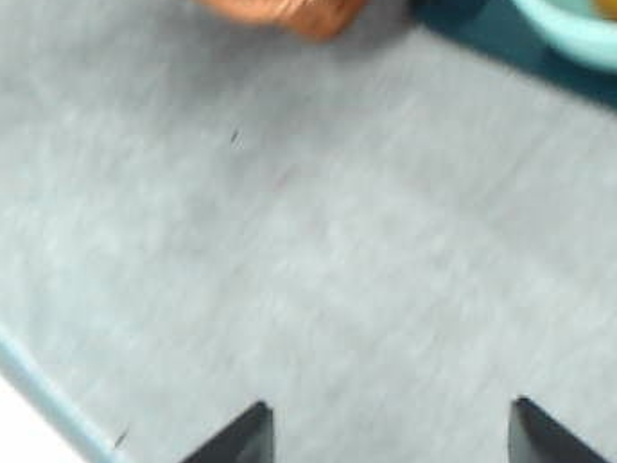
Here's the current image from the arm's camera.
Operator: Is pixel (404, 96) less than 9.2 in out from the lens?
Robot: No.
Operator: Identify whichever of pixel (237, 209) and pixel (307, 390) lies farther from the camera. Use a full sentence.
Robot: Comparing pixel (237, 209) with pixel (307, 390), the object at greater depth is pixel (237, 209).
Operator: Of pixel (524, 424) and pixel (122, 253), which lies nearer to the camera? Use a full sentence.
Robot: Depth-wise, of pixel (524, 424) and pixel (122, 253), the nearer is pixel (524, 424).
